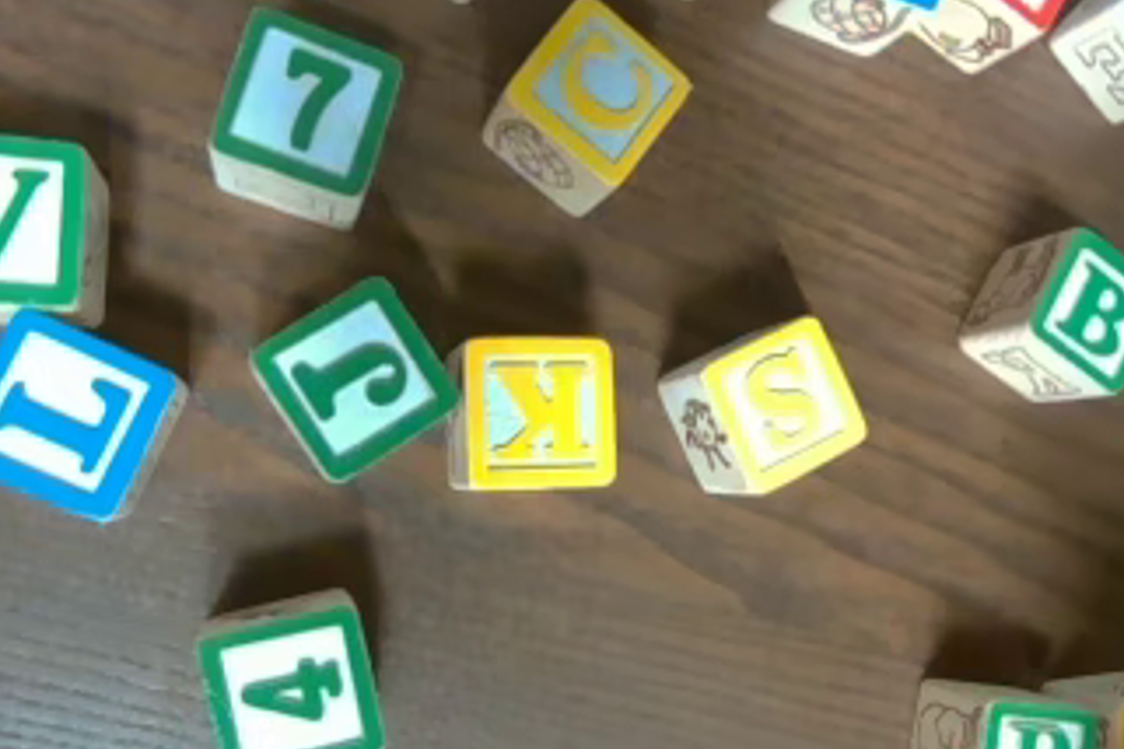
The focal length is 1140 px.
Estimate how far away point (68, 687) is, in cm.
23.1
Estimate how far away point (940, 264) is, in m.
0.29
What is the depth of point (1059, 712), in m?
0.26
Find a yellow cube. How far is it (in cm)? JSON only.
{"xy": [761, 404], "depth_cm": 24.1}
